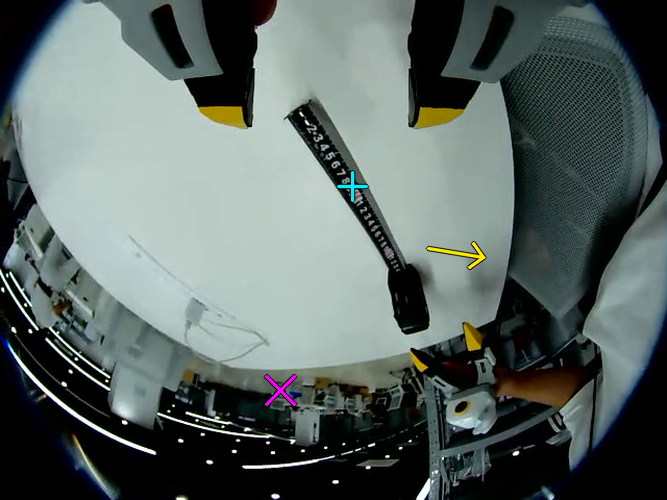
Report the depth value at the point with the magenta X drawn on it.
about 375.0 cm

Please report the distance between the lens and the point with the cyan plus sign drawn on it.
about 21.2 cm

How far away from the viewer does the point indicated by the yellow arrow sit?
about 29.2 cm

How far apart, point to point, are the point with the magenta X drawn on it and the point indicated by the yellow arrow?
about 489.9 cm

